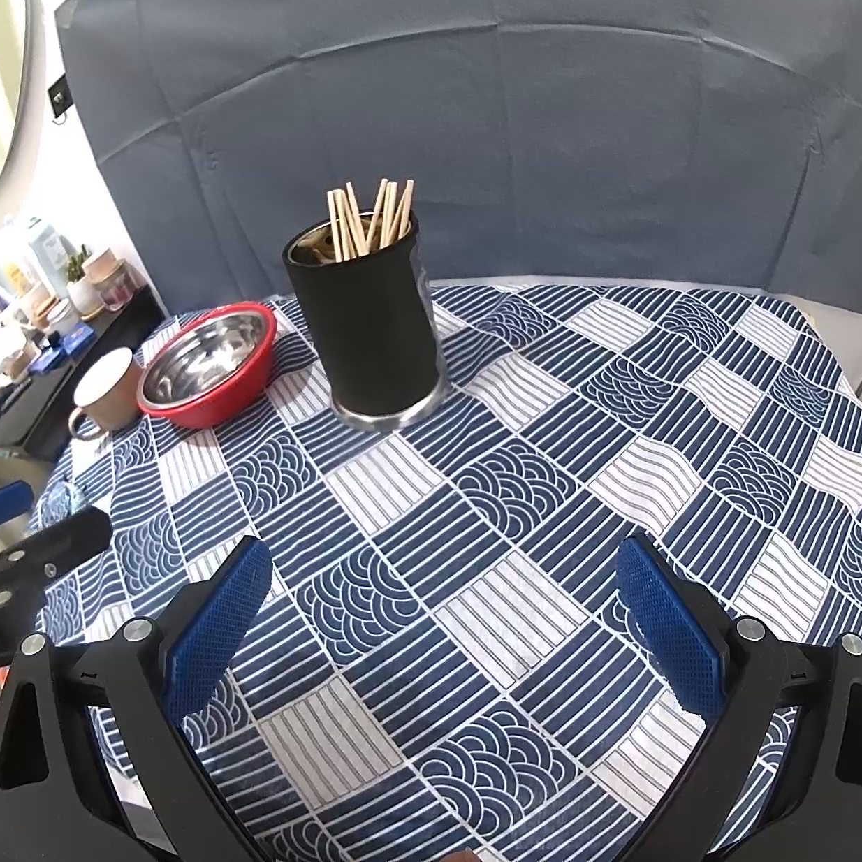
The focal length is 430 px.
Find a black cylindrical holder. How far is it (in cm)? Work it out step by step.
Pixel: (370, 334)
Edges: (310, 335), (432, 312)
Size in the image = sqrt((432 - 310)^2 + (335 - 312)^2) = 124 px
Real size ≈ 9.8 cm
Depth = focal length * real size / size in the image = 430 * 9.8 / 124 = 34.0 cm
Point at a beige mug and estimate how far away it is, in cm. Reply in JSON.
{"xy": [105, 387], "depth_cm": 39.5}
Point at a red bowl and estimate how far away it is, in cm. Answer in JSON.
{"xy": [209, 366], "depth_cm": 45.1}
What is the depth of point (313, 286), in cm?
28.5
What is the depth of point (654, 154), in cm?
34.6
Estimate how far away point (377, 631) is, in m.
0.257
